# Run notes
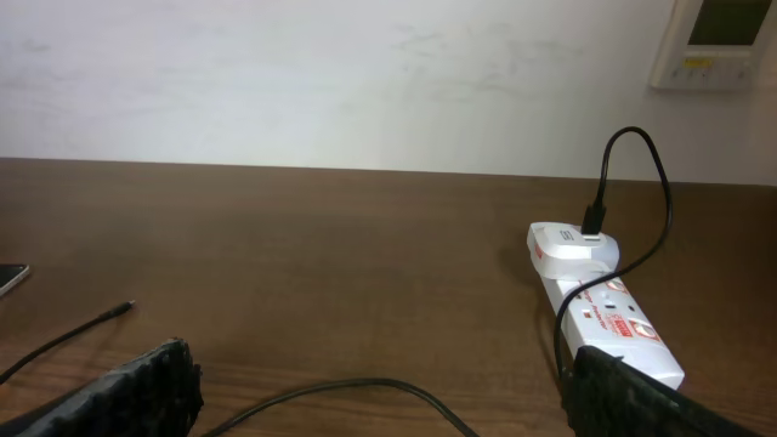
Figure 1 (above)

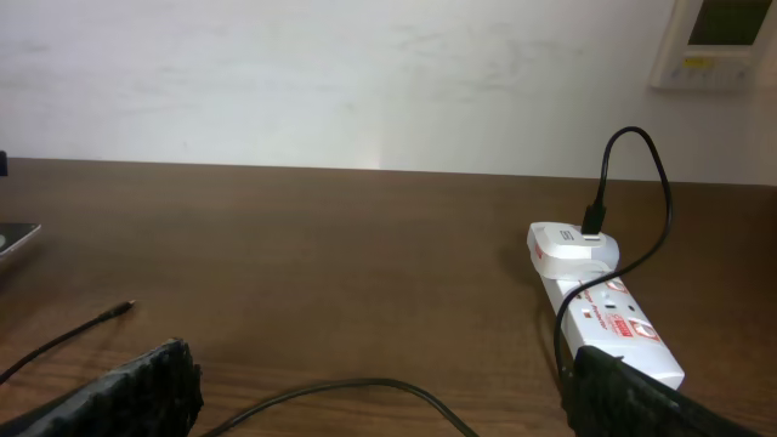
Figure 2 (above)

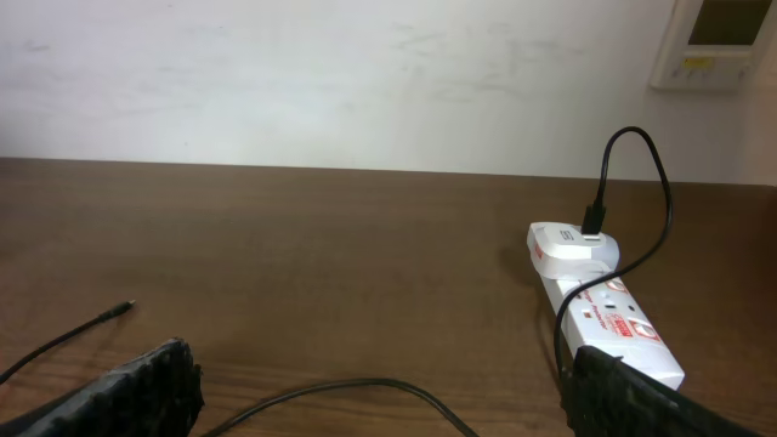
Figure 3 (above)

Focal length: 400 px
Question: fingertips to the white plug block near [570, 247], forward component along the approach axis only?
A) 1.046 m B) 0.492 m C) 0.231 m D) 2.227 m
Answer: C) 0.231 m

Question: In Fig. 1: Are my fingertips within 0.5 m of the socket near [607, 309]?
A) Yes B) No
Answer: A) Yes

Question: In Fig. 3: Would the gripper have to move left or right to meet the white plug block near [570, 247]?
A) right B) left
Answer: A) right

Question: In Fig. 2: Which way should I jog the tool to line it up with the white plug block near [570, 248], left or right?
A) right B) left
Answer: A) right

